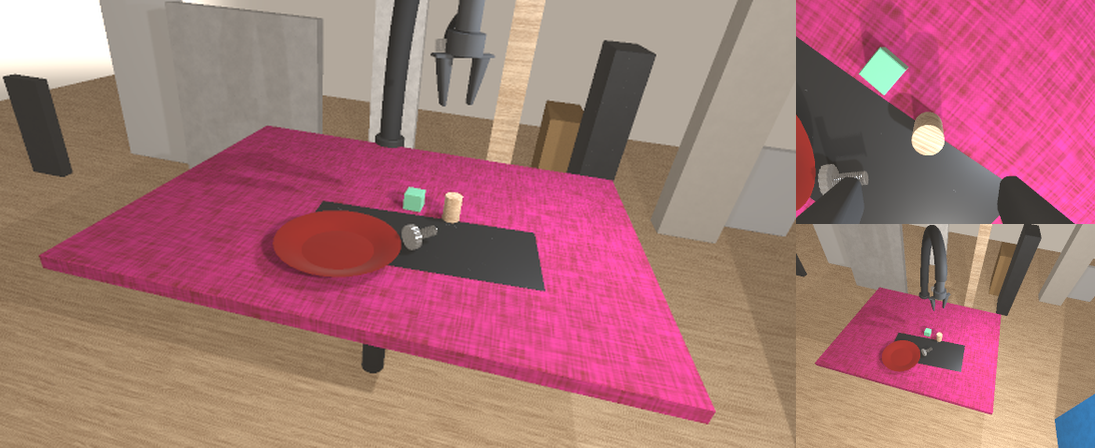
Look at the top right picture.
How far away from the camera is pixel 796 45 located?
0.989 ft

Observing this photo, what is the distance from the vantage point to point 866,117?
1.093ft

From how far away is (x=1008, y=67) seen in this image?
328 millimetres

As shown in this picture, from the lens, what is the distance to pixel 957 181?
0.365 m

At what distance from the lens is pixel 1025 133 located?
0.353 meters

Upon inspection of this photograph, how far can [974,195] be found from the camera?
1.222ft

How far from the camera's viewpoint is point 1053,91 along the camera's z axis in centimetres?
34.0
